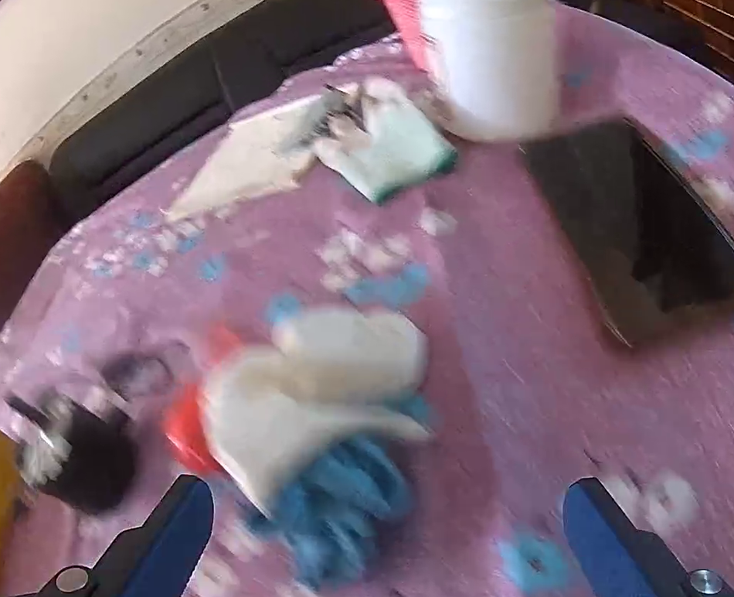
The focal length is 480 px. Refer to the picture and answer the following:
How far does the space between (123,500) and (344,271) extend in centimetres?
19.1

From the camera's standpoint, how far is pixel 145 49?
4.680 feet

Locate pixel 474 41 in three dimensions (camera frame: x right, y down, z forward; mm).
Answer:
(61, -153, 245)

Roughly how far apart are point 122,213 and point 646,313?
2.156ft

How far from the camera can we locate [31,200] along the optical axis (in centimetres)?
152.1

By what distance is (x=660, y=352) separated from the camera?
15.9 cm

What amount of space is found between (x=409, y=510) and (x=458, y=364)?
6.6 cm

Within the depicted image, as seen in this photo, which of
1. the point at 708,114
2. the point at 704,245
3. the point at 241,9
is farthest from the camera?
the point at 241,9

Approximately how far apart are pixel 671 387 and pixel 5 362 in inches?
27.49

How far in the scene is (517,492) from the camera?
15.0cm

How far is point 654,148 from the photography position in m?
0.223

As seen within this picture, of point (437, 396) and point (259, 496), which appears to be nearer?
point (259, 496)

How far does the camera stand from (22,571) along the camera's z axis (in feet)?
0.759

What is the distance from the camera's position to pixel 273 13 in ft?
4.131

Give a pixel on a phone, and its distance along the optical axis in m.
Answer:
[641, 233], 0.191 m

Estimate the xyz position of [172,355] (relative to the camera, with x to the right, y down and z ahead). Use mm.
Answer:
(-132, 36, 302)

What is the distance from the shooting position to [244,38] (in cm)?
128.7

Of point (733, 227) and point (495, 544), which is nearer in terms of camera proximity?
point (495, 544)
